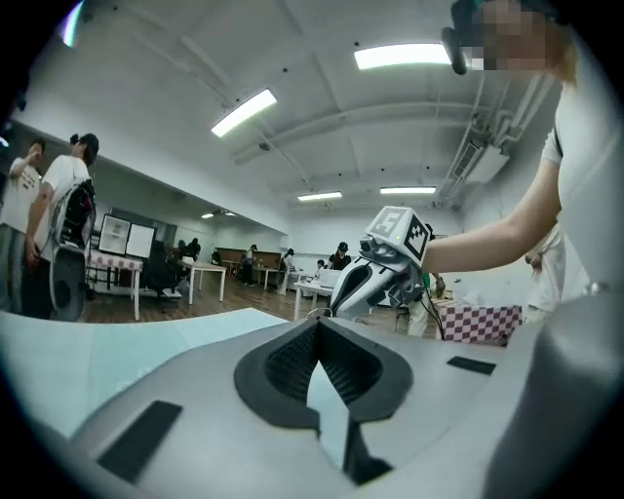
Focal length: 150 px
| closer to camera (the spot at column 386, row 286 vs the spot at column 288, row 198) | The spot at column 386, row 286 |
| closer to camera (the spot at column 265, row 232 vs the spot at column 202, row 180) | The spot at column 202, row 180 |
| closer to camera (the spot at column 210, row 309 vs the spot at column 311, row 253) | The spot at column 210, row 309 |
